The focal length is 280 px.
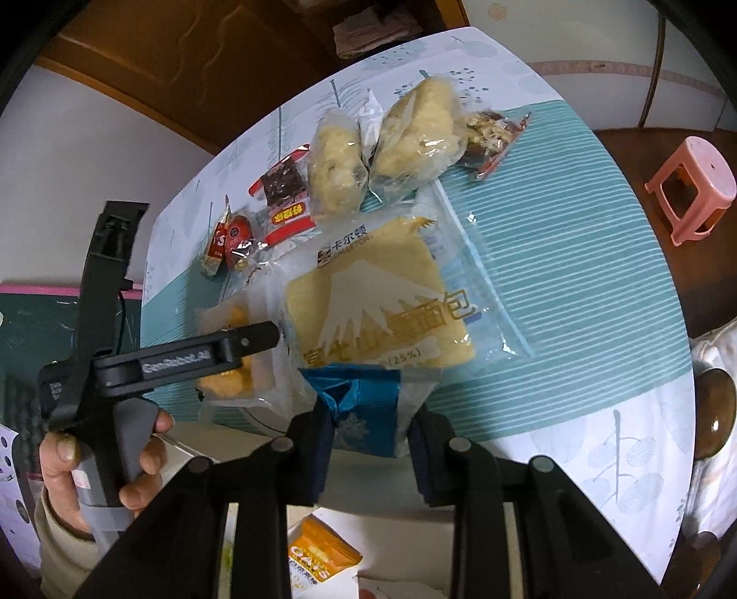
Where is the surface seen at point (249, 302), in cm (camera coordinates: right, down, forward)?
(-9.4, -1.2, 20.7)

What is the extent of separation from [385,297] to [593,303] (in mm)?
125

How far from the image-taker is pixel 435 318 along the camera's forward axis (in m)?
0.144

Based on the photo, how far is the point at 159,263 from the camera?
37.2 centimetres

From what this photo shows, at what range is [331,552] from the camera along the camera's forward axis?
0.153 metres

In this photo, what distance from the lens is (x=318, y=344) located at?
17.1 centimetres

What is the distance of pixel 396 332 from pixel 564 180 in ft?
0.507

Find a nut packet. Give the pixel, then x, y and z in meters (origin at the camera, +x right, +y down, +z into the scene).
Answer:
[493, 134], at (0.076, -0.112, 0.134)

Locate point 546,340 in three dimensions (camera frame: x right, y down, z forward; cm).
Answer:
(10.0, 1.3, 13.7)

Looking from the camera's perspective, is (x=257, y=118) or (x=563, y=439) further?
(x=257, y=118)

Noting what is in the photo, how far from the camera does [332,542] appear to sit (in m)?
0.159

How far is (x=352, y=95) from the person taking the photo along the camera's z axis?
23.6 centimetres

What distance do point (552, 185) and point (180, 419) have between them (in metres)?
0.445

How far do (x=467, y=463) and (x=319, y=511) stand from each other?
166 mm

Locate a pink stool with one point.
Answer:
(691, 189)

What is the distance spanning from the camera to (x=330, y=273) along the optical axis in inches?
6.73

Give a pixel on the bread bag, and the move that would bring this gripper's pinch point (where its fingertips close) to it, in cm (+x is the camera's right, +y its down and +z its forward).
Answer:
(378,304), offset (0.4, -4.3, 2.7)

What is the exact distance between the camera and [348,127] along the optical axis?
0.548 feet

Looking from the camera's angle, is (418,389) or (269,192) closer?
(418,389)

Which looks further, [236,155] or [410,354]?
[236,155]
